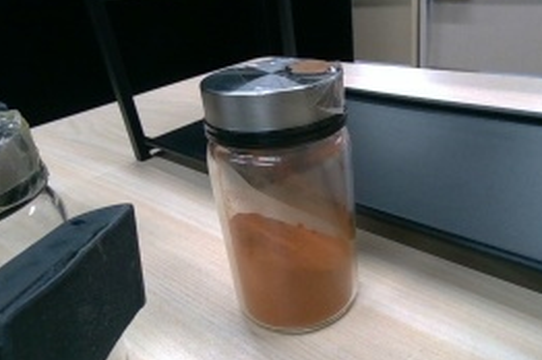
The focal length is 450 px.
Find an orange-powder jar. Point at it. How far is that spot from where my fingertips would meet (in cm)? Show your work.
Where the fingertips would meet: pixel (349, 214), depth ≈ 11.2 cm
Orange-powder jar: pixel (284, 193), depth ≈ 18.9 cm
Ahead = object depth − fingertip depth = 18.9 − 11.2 = 7.7 cm
Right of the fingertips ≈ -2.1 cm
Down from the fingertips ≈ -0.4 cm
Straight-line distance = √(ahead² + right² + down²) = √(7.7² + (-2.1)² + (-0.4)²) = 8.0 cm
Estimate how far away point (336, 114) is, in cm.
18.9
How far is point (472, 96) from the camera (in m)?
0.50
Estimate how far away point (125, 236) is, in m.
0.08
